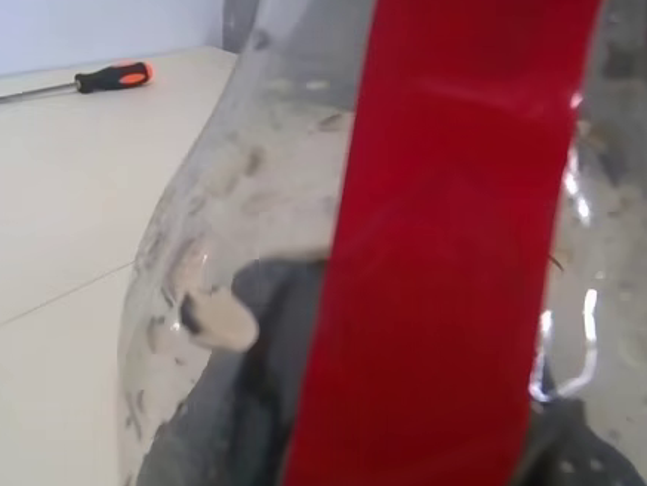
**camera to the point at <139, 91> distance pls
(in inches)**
25.1in.

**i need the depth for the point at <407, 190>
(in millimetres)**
64mm.

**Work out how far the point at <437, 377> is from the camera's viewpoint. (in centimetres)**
6.1cm.

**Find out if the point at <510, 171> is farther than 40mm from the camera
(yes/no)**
Yes.

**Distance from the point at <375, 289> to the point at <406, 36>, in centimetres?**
2.9cm.

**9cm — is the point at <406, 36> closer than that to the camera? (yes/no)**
Yes.

